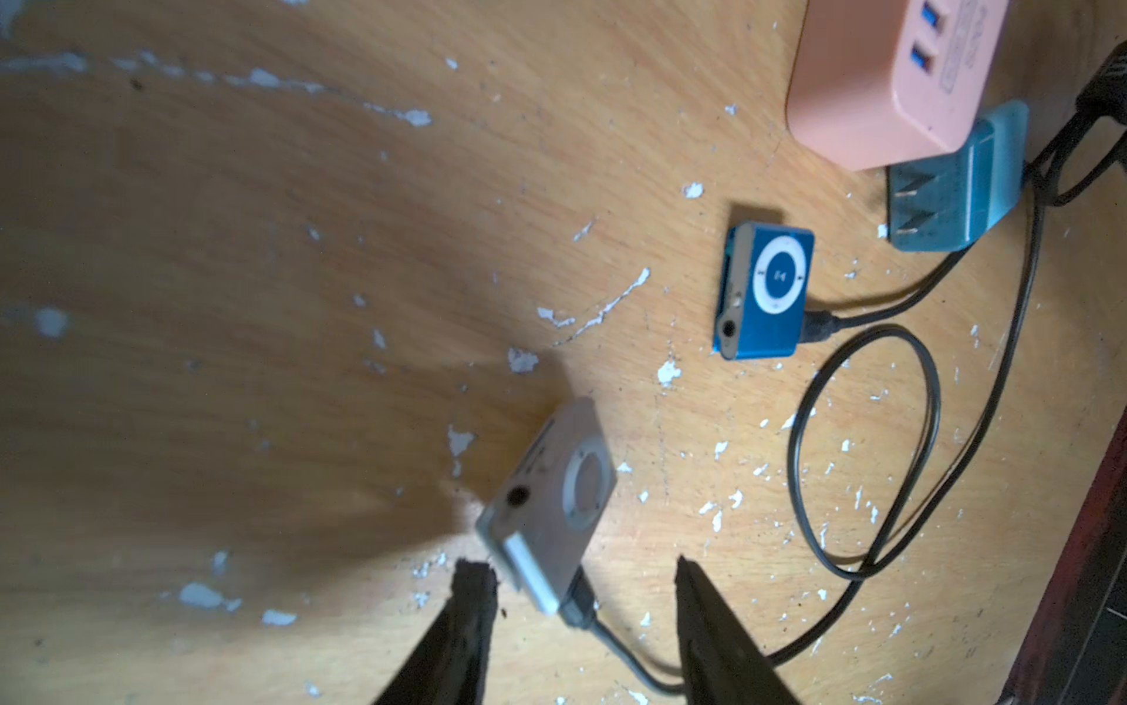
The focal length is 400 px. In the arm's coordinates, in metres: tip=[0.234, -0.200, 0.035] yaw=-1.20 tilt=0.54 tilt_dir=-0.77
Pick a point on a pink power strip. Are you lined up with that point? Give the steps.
Pink power strip: at (894, 60)
Where the gripper would land: (533, 515)
Gap right in the image ≈ 0.091 m
Gap up in the image ≈ 0.117 m
Image right, in the arm's axes = (cos(yaw), sin(yaw)) = (cos(-1.20), sin(-1.20)) = (0.362, -0.932)
Image up, in the arm's axes = (-sin(yaw), cos(yaw)) = (0.932, 0.362)
Move = gap right × image right + gap up × image up = 0.091 × (0.362, -0.932) + 0.117 × (0.932, 0.362) = (0.142, -0.042) m
Goal = tip + move = (0.234, -0.200) + (0.142, -0.042) = (0.376, -0.242) m
Length of the move = √(0.142² + (-0.042)²) = 0.148 m
Lined up (within 0.02 m)? 0.148 ≥ 0.02, so no
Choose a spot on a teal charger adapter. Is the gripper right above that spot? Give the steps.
Teal charger adapter: at (952, 194)
Where the gripper would land: (533, 515)
Gap right in the image ≈ 0.155 m
Gap up in the image ≈ 0.091 m
Image right, in the arm's axes = (cos(yaw), sin(yaw)) = (cos(-1.20), sin(-1.20)) = (0.362, -0.932)
Image up, in the arm's axes = (-sin(yaw), cos(yaw)) = (0.932, 0.362)
Move = gap right × image right + gap up × image up = 0.155 × (0.362, -0.932) + 0.091 × (0.932, 0.362) = (0.141, -0.112) m
Goal = tip + move = (0.234, -0.200) + (0.141, -0.112) = (0.375, -0.312) m
Length of the move = √(0.141² + (-0.112)²) = 0.180 m
Lined up (within 0.02 m)? 0.180 ≥ 0.02, so no
